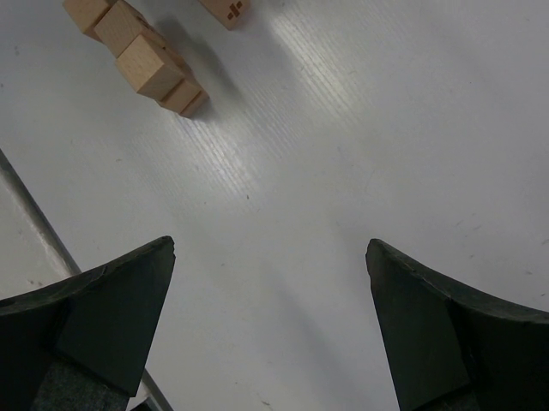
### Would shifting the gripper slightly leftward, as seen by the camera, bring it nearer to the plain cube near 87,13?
Yes.

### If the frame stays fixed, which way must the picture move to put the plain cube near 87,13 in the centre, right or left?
Right.

